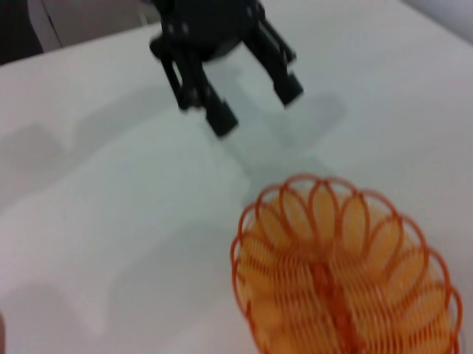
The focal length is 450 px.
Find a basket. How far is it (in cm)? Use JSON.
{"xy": [344, 273], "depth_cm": 34.3}
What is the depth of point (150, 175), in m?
0.475
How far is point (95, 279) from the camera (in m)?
0.387
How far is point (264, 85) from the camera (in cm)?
57.8
